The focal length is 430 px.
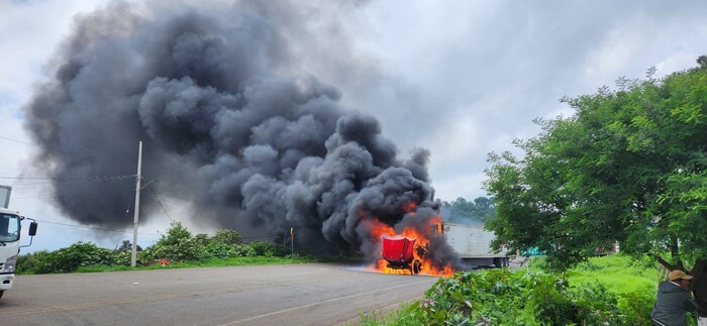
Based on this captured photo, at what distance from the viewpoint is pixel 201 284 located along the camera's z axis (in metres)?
15.0

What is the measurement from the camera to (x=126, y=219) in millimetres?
47469

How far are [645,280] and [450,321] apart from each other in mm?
16691

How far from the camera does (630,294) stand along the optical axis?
6.48 meters

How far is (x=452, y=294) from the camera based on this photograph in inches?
189

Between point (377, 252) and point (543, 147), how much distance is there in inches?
901

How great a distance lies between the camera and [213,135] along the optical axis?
47.2 meters

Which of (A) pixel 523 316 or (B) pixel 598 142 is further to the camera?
(B) pixel 598 142

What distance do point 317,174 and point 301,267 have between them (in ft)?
41.0

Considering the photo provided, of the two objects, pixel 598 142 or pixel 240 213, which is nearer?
pixel 598 142

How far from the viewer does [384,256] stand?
2492 cm

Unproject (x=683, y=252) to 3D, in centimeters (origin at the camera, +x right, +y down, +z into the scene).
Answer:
(392, 107, 512)

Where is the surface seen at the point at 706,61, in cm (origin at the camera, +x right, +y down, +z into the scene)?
(897, -259, 1094)

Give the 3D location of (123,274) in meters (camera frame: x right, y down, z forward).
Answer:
(-10.28, 4.97, 19.25)

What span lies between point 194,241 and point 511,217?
2437cm

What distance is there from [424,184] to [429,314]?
93.0 ft

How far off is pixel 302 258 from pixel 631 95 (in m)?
30.4

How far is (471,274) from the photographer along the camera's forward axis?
602 centimetres

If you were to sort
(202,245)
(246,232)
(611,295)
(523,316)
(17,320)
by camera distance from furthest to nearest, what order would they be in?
(246,232) > (202,245) > (17,320) > (611,295) > (523,316)

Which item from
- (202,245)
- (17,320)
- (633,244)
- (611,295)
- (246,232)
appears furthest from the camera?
(246,232)

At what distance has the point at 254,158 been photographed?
42.6m

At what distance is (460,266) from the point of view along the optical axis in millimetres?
26359
